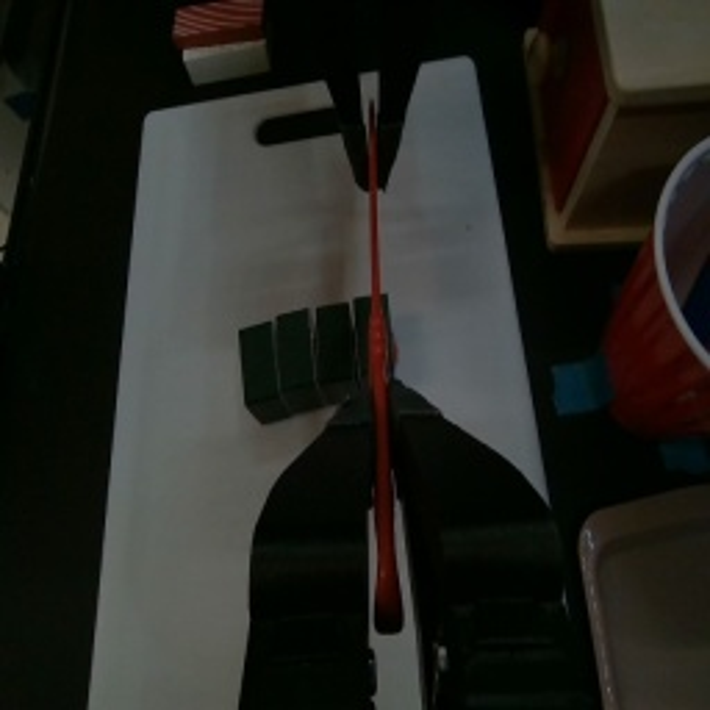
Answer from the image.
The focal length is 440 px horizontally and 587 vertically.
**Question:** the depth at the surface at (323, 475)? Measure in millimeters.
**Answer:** 88mm

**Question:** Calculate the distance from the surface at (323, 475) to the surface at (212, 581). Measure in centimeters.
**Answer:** 20cm

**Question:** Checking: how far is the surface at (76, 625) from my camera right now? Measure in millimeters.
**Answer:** 257mm

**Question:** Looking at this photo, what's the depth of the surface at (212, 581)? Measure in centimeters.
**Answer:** 25cm

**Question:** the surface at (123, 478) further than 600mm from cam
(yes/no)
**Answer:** no

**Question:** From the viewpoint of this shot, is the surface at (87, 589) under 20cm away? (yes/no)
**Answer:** no

